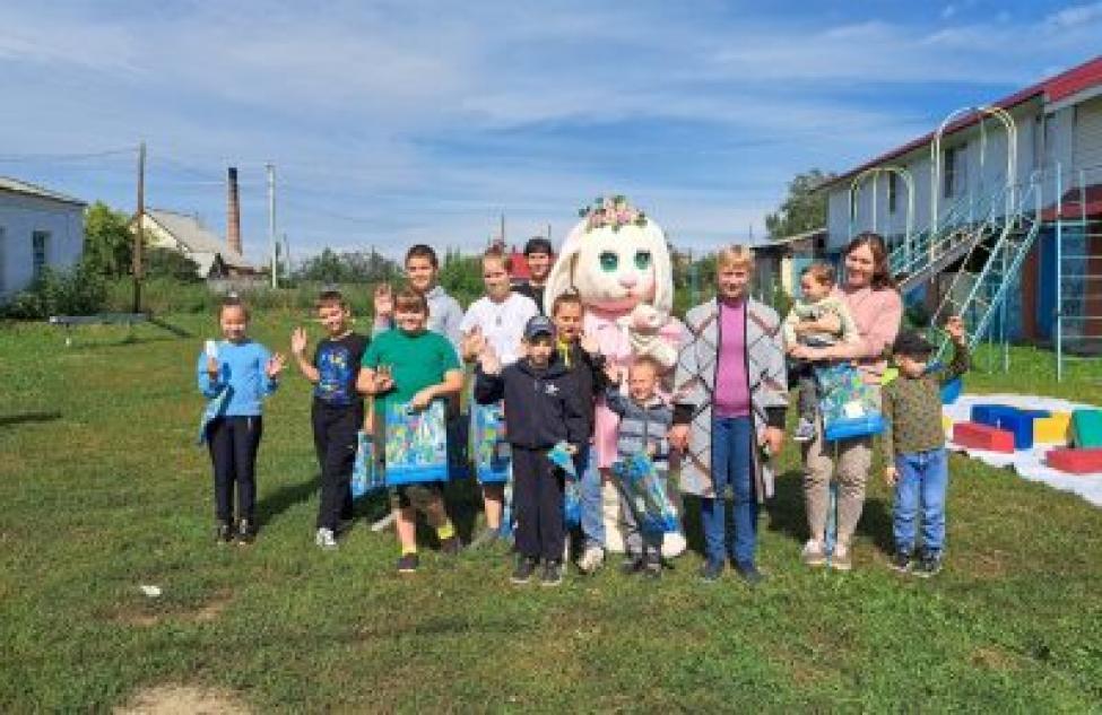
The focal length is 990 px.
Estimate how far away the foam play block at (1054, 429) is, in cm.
905.5
